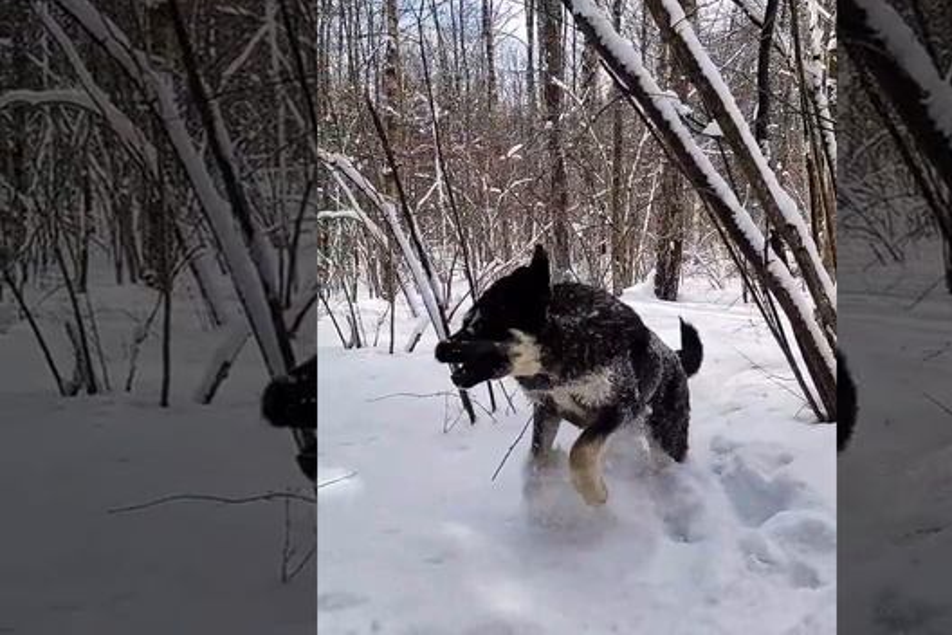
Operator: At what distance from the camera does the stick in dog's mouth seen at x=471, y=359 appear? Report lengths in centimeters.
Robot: 392.4 centimeters
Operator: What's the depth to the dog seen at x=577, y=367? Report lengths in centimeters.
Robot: 408.8 centimeters
